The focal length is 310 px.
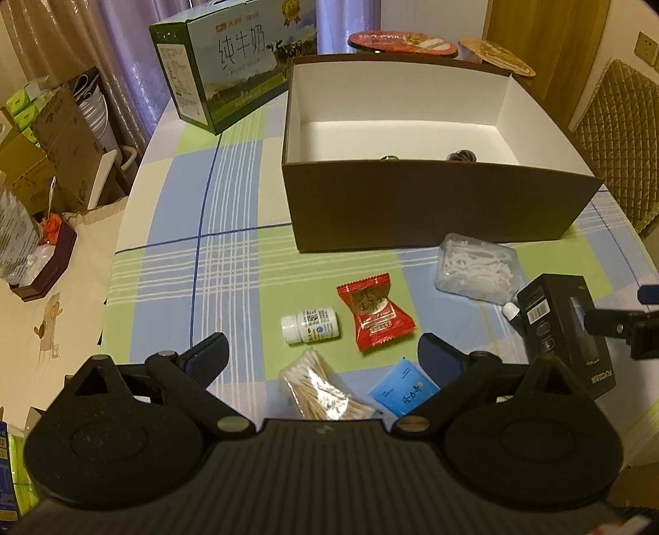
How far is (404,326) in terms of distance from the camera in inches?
9.32

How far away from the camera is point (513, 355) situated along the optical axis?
23.6 cm

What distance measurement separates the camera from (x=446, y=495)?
39 mm

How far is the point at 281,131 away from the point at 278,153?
0.188 ft

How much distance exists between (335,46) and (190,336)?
1420 mm

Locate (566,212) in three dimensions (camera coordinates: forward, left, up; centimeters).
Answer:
(25.3, -27.6, 5.7)

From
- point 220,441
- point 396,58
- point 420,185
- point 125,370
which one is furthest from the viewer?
point 396,58

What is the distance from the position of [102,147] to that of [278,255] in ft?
4.585

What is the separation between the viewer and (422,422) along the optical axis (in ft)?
0.199

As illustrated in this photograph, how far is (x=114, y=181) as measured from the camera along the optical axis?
1108mm

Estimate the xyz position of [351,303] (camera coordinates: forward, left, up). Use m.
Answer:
(0.266, -0.028, -0.035)

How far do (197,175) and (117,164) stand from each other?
1101 millimetres

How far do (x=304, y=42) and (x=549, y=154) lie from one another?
46.2 centimetres

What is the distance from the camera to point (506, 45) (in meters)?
0.514

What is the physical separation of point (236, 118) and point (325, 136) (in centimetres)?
16.6

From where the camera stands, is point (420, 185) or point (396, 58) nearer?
point (420, 185)

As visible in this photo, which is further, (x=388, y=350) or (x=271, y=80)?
(x=271, y=80)

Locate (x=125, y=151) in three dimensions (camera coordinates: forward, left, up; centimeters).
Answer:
(140.7, 112.1, 64.8)

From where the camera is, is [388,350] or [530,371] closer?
[530,371]

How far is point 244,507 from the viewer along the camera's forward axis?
38mm

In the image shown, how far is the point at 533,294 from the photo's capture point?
0.740 ft

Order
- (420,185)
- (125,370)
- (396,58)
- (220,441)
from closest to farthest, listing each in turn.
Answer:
(220,441) → (125,370) → (420,185) → (396,58)

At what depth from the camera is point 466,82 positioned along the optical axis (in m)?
0.362
